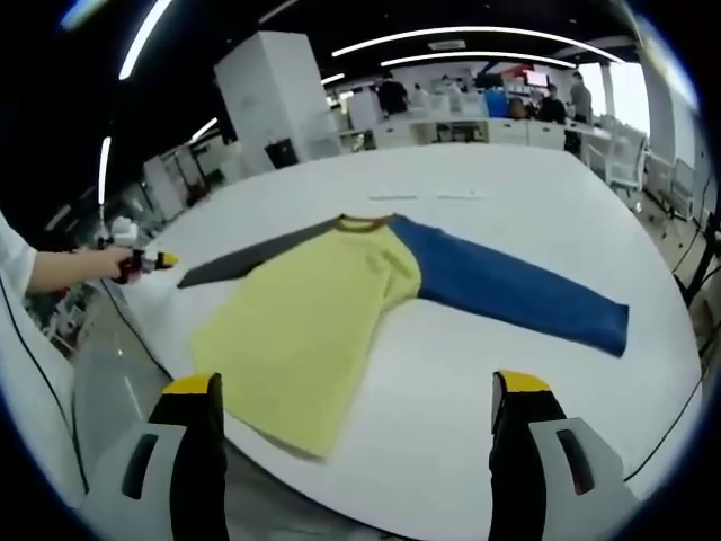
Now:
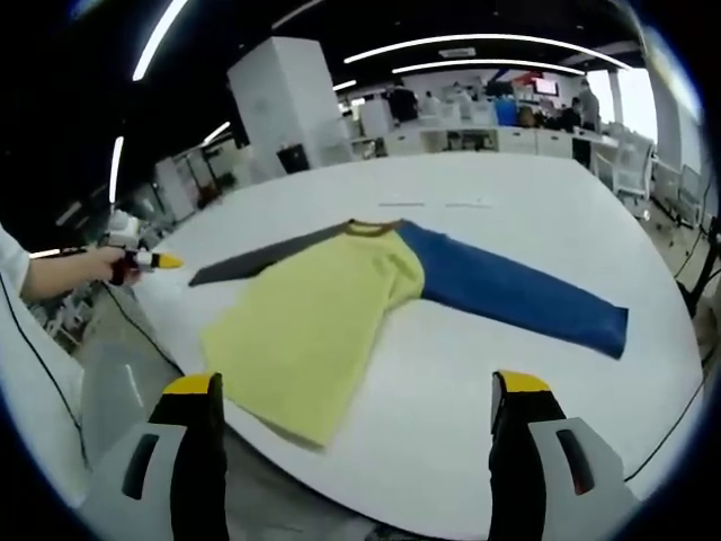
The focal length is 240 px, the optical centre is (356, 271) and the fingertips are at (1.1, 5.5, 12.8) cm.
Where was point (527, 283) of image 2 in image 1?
[525, 279]
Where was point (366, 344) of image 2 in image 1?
[363, 345]
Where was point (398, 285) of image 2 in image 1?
[393, 284]
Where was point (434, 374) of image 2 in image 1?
[433, 377]
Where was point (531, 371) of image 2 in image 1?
[531, 371]
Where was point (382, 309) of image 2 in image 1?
[378, 309]
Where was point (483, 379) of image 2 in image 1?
[484, 380]
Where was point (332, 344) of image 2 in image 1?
[327, 347]
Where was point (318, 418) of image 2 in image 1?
[316, 424]
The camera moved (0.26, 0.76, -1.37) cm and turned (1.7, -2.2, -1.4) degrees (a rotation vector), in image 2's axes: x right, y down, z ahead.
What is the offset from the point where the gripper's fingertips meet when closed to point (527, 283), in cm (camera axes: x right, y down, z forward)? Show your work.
In image 1: (525, 279)
Lens distortion: too large to triangulate
Depth by eye ≈ 26.4 cm
Right of the camera ≈ 23.3 cm
Down from the camera ≈ 1.6 cm
From the fingertips = (right, down, depth) - fingertips = (23.3, 1.6, 26.4) - (1.1, 5.5, 12.8) = (22.2, -3.9, 13.6) cm
If I closed now, would that point be between the fingertips? no
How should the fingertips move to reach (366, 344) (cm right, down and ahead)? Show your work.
In image 1: (363, 345)
Lens distortion: small
With the camera's turn undone = (363, 345) rotated by (-1.7, 2.2, 1.4) degrees = (370, 353)
Disparity in y = 353 - 344 = 9 px, too small to triangulate
Depth by eye ≈ 26.3 cm
Right of the camera ≈ 1.2 cm
Down from the camera ≈ 8.3 cm
From the fingertips = (right, down, depth) - fingertips = (1.2, 8.3, 26.3) - (1.1, 5.5, 12.8) = (0.1, 2.8, 13.5) cm
If I closed now, would that point be between the fingertips? no
